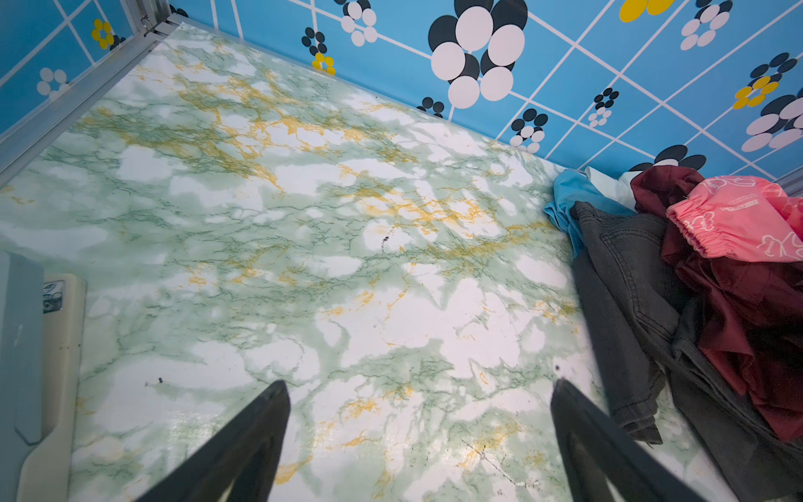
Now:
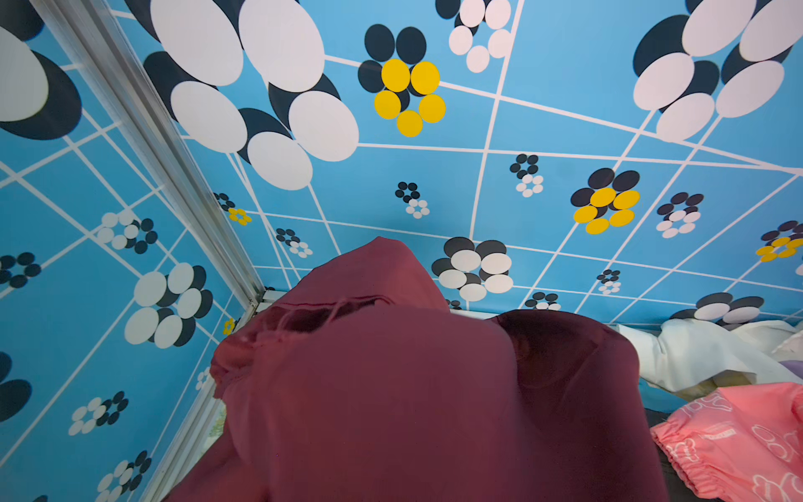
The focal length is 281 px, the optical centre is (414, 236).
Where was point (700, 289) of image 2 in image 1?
[668, 137]
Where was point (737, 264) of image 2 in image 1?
[715, 106]
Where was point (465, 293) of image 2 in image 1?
[455, 92]
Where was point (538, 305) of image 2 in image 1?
[524, 130]
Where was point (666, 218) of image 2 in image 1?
[698, 15]
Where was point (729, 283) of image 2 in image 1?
[694, 134]
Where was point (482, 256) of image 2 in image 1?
[495, 27]
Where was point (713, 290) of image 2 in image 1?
[677, 141]
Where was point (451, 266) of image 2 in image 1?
[453, 36]
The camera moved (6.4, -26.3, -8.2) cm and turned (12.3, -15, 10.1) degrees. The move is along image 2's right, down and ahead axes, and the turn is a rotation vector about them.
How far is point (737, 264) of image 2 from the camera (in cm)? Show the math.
Match in image 1: (715, 106)
Lens distortion: small, but non-square pixels can throw off triangulation
Depth ≈ 47.3 cm
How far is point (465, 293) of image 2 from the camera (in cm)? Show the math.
Match in image 1: (455, 92)
Lens distortion: small, but non-square pixels can throw off triangulation
Depth ≈ 59.7 cm
